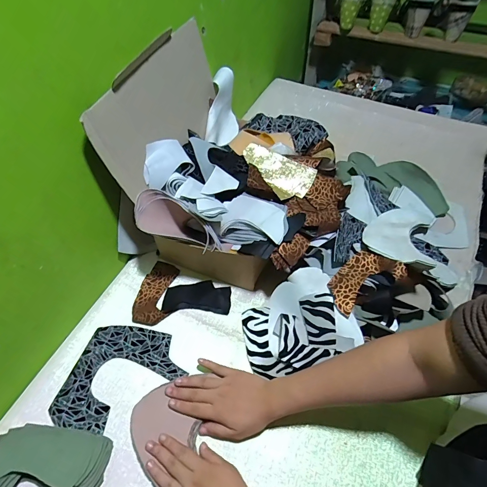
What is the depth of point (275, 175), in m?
0.533
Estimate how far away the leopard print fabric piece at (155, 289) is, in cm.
59.4
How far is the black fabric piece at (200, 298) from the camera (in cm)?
58.4
